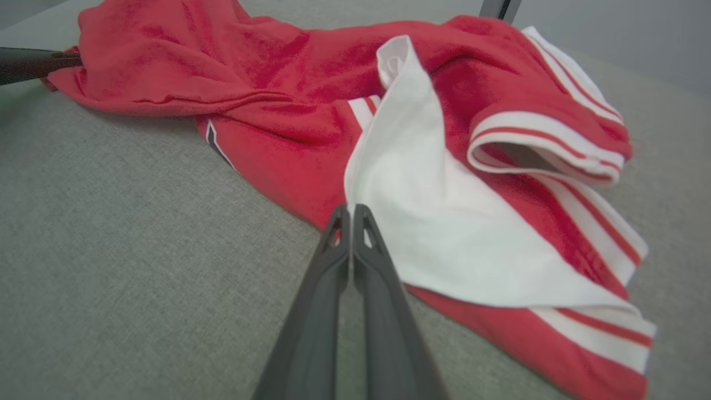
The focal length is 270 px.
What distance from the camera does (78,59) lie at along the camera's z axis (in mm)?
183

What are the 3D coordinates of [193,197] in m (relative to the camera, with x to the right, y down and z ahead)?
(-0.082, 0.001, 0.137)

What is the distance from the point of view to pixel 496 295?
0.098 metres

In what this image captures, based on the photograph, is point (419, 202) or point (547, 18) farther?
point (547, 18)

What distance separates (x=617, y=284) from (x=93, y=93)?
0.937ft

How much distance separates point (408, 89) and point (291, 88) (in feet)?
0.241

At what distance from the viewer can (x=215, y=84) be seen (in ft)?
0.478

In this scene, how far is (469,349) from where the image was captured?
10.0 centimetres

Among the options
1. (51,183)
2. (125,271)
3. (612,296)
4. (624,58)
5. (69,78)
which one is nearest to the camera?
(612,296)

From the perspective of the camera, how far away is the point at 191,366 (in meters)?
0.099

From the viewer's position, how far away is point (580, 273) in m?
0.104

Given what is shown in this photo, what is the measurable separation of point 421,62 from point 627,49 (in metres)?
0.530

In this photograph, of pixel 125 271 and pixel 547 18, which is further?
pixel 547 18

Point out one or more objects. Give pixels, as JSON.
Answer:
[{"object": "garment", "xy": [278, 84]}]

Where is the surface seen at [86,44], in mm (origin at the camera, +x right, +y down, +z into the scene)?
(-181, -103, 173)

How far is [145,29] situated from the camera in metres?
0.184

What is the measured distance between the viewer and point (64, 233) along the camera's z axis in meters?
0.131

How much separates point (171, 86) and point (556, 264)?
0.204 meters
